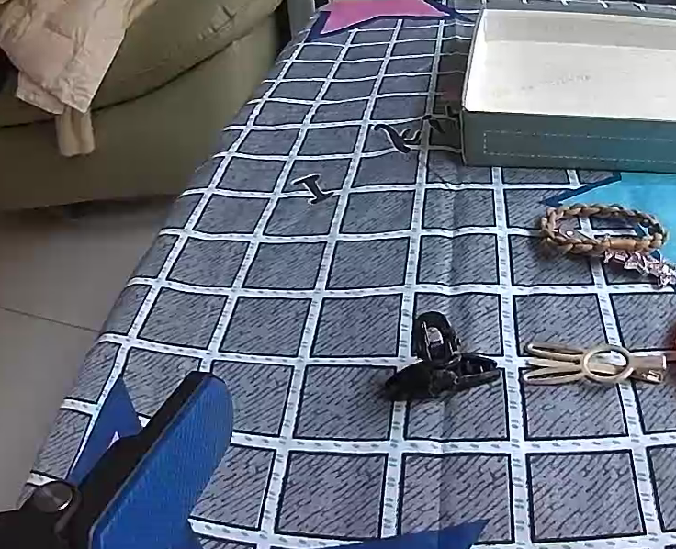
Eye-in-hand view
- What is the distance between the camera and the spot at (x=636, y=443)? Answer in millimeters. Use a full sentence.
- The z-distance from the camera to the spot at (x=636, y=443) is 173 millimeters.
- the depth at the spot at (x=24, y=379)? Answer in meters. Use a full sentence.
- The range from the camera to the spot at (x=24, y=379) is 1.010 meters.
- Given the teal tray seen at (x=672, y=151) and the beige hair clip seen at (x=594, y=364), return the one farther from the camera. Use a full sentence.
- Ranking the teal tray seen at (x=672, y=151) and the beige hair clip seen at (x=594, y=364) by depth, the farther comes out as the teal tray.
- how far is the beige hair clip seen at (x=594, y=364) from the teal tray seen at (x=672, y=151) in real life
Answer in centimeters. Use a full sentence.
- The real-world distance between the teal tray seen at (x=672, y=151) and the beige hair clip seen at (x=594, y=364) is approximately 15.1 centimeters.
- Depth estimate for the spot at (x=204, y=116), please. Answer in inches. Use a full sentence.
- The spot at (x=204, y=116) appears at a camera distance of 40.6 inches.
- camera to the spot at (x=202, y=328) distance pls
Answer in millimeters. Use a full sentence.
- In camera coordinates, the spot at (x=202, y=328) has a depth of 259 millimeters.
